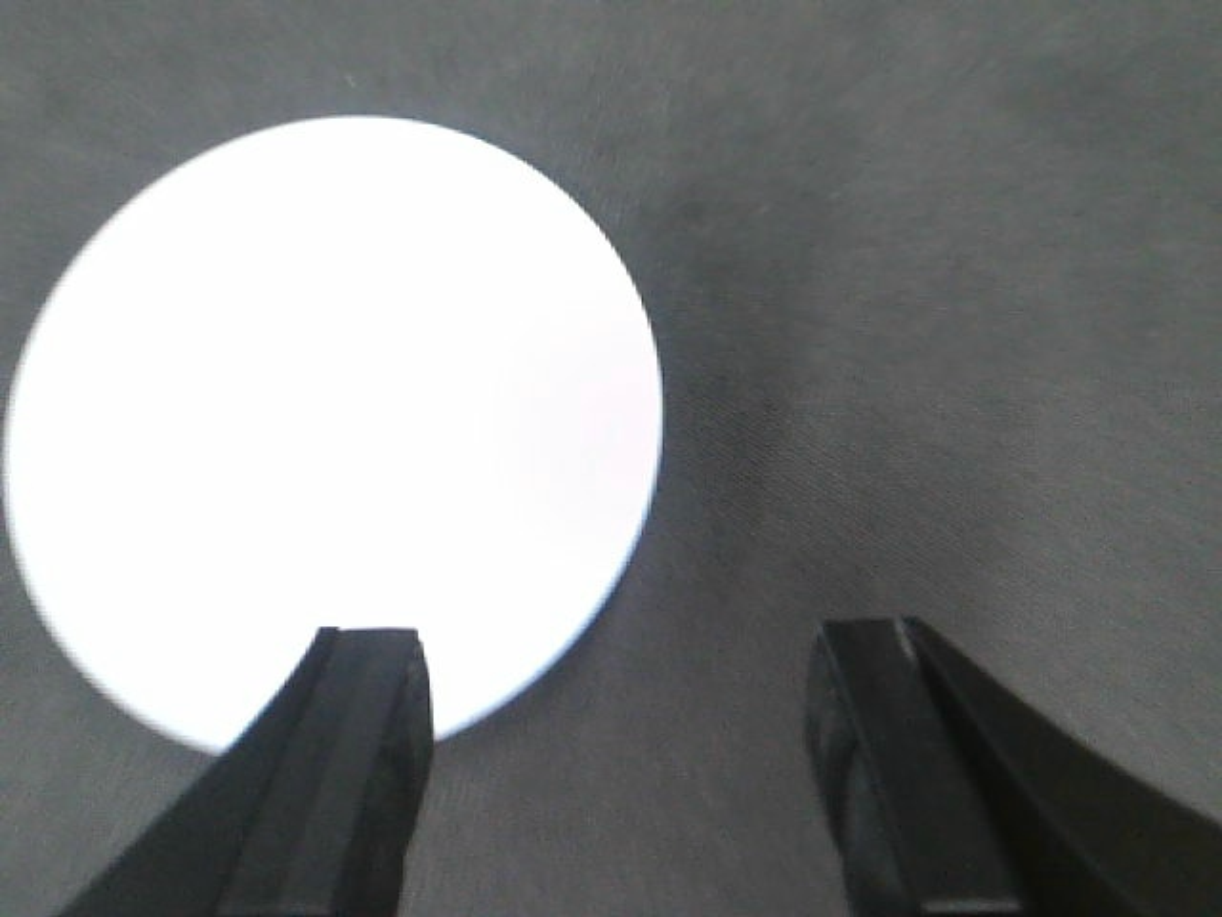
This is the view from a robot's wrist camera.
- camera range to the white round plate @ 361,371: 28.6 cm
